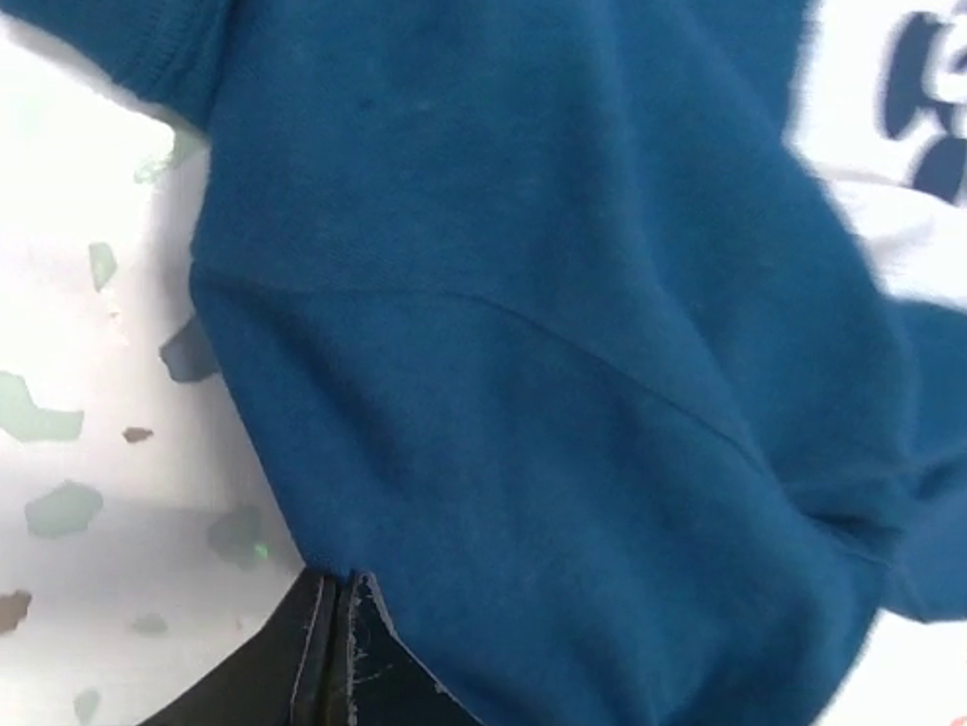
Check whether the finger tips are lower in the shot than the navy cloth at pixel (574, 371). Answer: Yes
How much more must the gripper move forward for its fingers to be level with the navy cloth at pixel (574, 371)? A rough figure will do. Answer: About 4 centimetres
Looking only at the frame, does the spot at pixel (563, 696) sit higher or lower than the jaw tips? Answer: Lower
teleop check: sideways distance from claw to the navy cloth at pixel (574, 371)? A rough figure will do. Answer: Right by 5 centimetres
